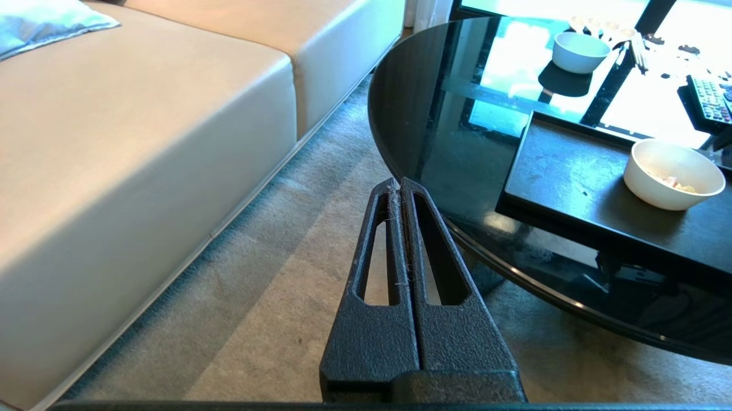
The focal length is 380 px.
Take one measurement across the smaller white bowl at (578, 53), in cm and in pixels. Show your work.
Physical size ~ 10.4 cm
Edges: (553, 48), (604, 58)
Size in the image = sqrt((604 - 553)**2 + (58 - 48)**2) = 52 px
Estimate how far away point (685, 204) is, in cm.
51.9
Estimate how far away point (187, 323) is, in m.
0.847
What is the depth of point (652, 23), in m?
1.704
